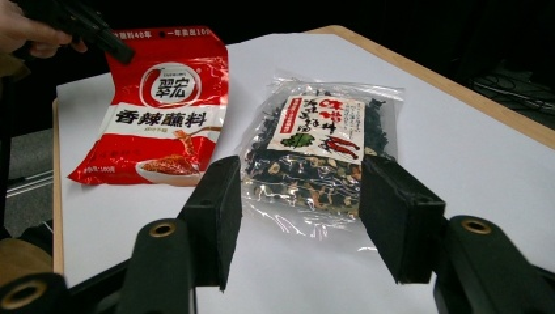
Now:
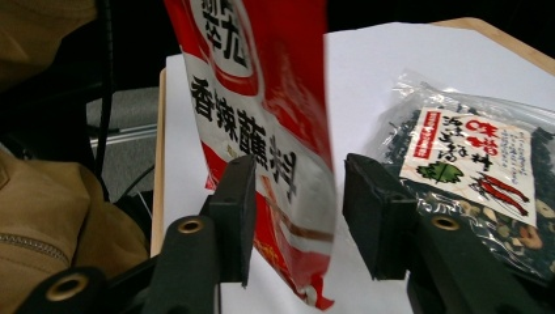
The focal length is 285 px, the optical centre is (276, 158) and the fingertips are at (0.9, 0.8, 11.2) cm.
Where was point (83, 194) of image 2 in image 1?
out of view
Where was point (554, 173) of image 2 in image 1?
[378, 128]
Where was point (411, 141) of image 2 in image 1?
[279, 122]
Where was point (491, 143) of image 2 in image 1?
[337, 114]
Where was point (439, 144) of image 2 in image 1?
[299, 121]
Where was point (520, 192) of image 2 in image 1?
[354, 144]
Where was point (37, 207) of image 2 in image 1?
out of view
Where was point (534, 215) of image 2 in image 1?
[362, 157]
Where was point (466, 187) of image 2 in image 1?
[316, 147]
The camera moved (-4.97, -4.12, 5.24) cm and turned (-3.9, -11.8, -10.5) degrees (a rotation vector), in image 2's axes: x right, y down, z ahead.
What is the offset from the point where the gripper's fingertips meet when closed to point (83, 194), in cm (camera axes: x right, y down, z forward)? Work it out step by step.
Match in image 1: out of view, so can't triangulate
Estimated depth ≈ 25.3 cm
Right of the camera ≈ -17.4 cm
Down from the camera ≈ 3.3 cm
Offset = (right, down, depth) - fingertips = (-17.4, 3.3, 25.3) - (0.9, 0.8, 11.2) = (-18.3, 2.5, 14.1) cm
If I closed now, would that point be between the fingertips? no
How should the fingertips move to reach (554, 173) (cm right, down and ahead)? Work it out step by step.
Match in image 1: (378, 128)
Lens distortion: small
With the camera's turn undone = (378, 128) rotated by (3.9, 11.8, 10.5) degrees = (458, 131)
Parallax in x = 458 - 554 = -96 px
Pixels from centre = 458 - 276 = 182 px
Depth = (focal length × move right - pixels from centre × move ahead) / parallax = (285 × (-4.97) - 182 × 5.24) / (-96) = (-1416.45 - 953.68) / (-96) = -2370.13 / (-96) = 24.7 cm
Right of the camera ≈ 24.3 cm
Down from the camera ≈ 1.3 cm
Offset = (right, down, depth) - fingertips = (24.3, 1.3, 24.7) - (0.9, 0.8, 11.2) = (23.4, 0.5, 13.5) cm
If I closed now, would that point be between the fingertips? no
